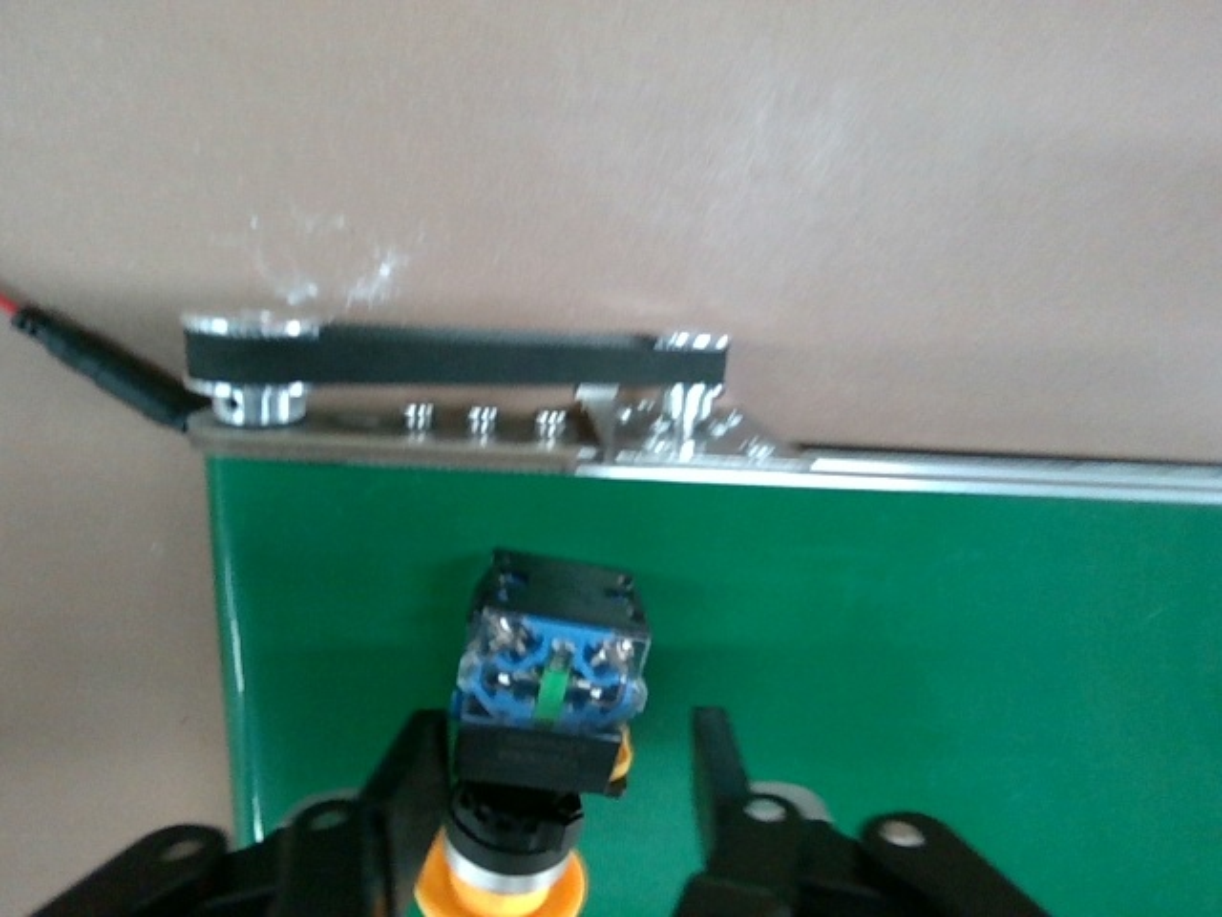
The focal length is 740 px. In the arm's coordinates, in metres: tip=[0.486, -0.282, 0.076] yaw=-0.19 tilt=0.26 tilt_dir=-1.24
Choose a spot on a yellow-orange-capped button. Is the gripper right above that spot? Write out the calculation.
Yellow-orange-capped button: at (552, 660)
Going straight down, the gripper lands at: (570, 746)
Offset right in the picture ≈ -0.004 m
Offset up in the picture ≈ 0.038 m
Picture right, in the arm's axes = (cos(yaw), sin(yaw)) = (cos(-0.19), sin(-0.19)) = (0.982, -0.189)
Picture up, in the arm's axes = (-sin(yaw), cos(yaw)) = (0.189, 0.982)
Move = offset right × picture right + offset up × picture up = -0.004 × (0.982, -0.189) + 0.038 × (0.189, 0.982) = (0.003, 0.038) m
New position = tip + move = (0.486, -0.282) + (0.003, 0.038) = (0.489, -0.244) m
Distance to move = √(0.003² + 0.038²) = 0.038 m
Lined up (within 0.02 m)? 0.038 ≥ 0.02, so no
